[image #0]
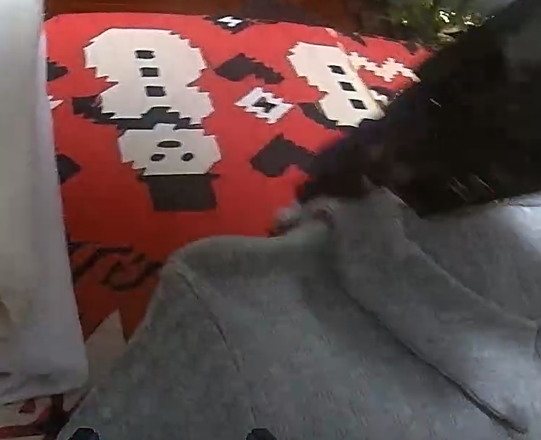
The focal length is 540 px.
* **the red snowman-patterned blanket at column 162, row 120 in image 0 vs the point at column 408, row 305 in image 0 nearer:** The point at column 408, row 305 in image 0.
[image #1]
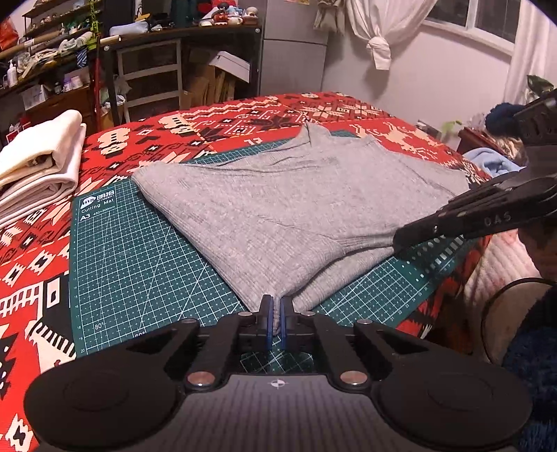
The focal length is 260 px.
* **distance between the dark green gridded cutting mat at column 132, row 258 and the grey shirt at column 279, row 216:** 0.14 metres.
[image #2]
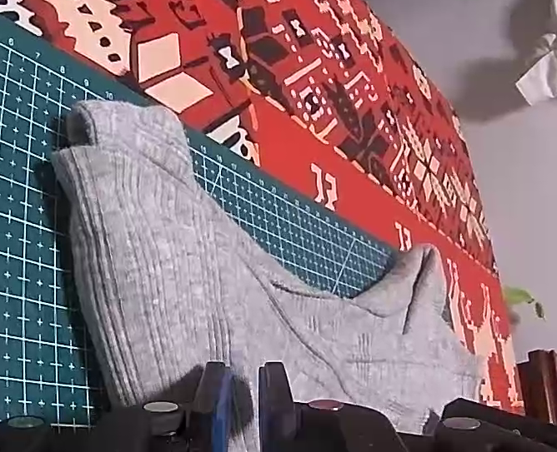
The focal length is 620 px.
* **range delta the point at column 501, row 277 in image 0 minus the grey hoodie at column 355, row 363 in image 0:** 0.06 metres.
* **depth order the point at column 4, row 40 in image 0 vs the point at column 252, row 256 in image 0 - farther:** The point at column 252, row 256 in image 0.
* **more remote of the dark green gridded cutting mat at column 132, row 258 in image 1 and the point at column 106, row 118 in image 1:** The point at column 106, row 118 in image 1.
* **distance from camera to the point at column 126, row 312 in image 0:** 0.20 metres.
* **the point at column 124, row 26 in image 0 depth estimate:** 0.31 metres.
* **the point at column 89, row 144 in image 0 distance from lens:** 0.24 metres.
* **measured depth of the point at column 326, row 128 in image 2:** 0.37 metres.
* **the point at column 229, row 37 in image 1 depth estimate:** 1.37 metres.
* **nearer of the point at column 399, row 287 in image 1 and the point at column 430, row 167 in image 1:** The point at column 399, row 287 in image 1.
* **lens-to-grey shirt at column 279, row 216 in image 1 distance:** 0.24 metres.
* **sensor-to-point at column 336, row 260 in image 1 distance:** 0.21 metres.
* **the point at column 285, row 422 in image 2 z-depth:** 0.11 metres.
